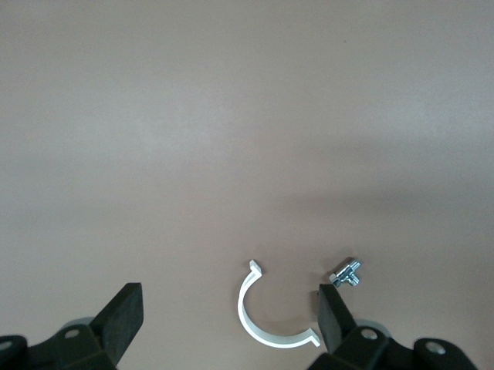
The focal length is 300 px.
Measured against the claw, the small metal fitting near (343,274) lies right.
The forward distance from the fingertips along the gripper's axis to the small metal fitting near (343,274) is 35.3 centimetres.
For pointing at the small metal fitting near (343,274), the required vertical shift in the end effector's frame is down.
